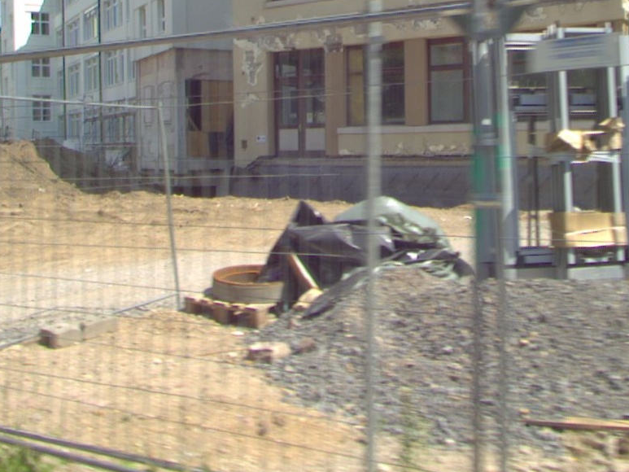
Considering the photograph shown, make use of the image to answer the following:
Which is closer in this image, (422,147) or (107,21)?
(422,147)

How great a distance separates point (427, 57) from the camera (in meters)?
24.2

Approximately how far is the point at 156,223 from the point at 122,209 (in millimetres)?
2303

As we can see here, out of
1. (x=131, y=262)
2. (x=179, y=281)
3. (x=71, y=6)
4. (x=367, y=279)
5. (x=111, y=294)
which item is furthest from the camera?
(x=71, y=6)

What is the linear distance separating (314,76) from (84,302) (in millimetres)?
19118

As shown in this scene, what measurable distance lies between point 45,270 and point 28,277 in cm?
72

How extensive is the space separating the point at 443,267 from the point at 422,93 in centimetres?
1825

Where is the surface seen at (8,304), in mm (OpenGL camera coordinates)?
(-3213, -679, -8508)

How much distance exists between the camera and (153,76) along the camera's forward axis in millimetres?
42324

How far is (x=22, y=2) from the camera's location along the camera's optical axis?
7634cm

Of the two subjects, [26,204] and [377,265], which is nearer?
[377,265]

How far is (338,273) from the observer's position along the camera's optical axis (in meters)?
6.97

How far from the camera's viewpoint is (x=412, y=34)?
24.1 metres

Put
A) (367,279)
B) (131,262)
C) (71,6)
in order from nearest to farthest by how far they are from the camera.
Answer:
(367,279), (131,262), (71,6)

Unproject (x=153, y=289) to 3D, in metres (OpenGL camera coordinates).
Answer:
(-1.86, -0.58, -9.32)

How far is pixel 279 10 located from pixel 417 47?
5.38m

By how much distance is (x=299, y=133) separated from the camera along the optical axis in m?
27.1

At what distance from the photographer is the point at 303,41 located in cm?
2628

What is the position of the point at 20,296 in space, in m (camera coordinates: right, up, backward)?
(-3.24, -0.63, -8.93)

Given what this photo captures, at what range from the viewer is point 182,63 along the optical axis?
38.8 meters

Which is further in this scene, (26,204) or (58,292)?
(26,204)

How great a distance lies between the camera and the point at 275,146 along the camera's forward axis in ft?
90.8

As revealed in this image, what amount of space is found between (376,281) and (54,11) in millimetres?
79348
